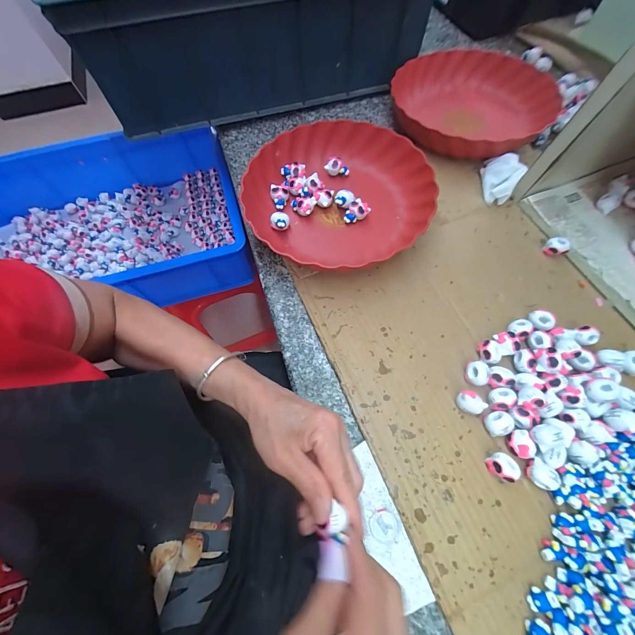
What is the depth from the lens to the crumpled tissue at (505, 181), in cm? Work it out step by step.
Edge pixels: (501, 155), (501, 205)
True size across the view ≈ 7.0 cm
Size in the image = 205 - 155 = 50 px
Focal length ≈ 290 px
Depth = focal length * true size / size in the image = 290 * 7.0 / 50 = 40.6 cm
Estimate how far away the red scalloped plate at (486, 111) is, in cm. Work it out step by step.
Edge pixels: (393, 103), (561, 103)
True size across the view ≈ 26.5 cm
Size in the image = 561 - 393 = 168 px
Depth = focal length * true size / size in the image = 290 * 26.5 / 168 = 45.7 cm
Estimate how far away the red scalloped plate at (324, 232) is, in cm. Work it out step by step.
Edge pixels: (239, 194), (438, 194)
True size across the view ≈ 26.2 cm
Size in the image = 438 - 239 = 199 px
Depth = focal length * true size / size in the image = 290 * 26.2 / 199 = 38.2 cm
